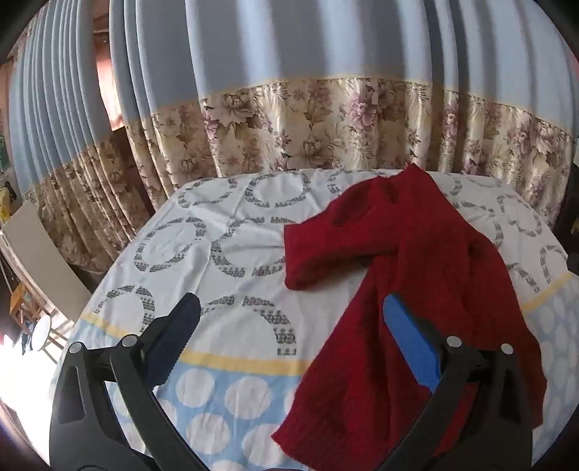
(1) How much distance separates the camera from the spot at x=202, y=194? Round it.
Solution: The camera is 55 centimeters from the spot at x=202, y=194.
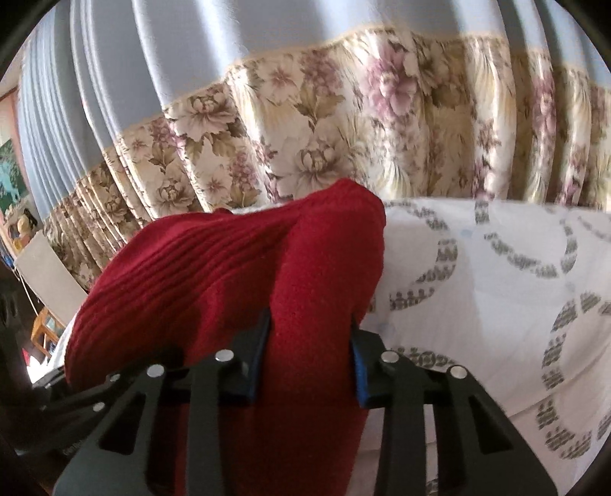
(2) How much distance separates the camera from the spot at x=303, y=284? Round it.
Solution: The camera is 11 centimeters from the spot at x=303, y=284.
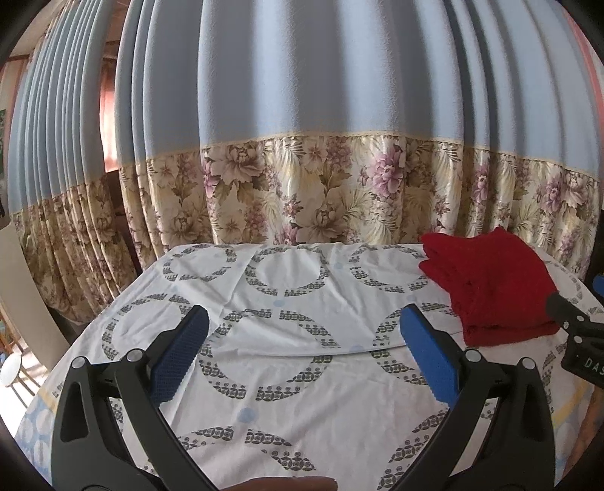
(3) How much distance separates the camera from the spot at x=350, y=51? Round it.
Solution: The camera is 45 centimeters from the spot at x=350, y=51.
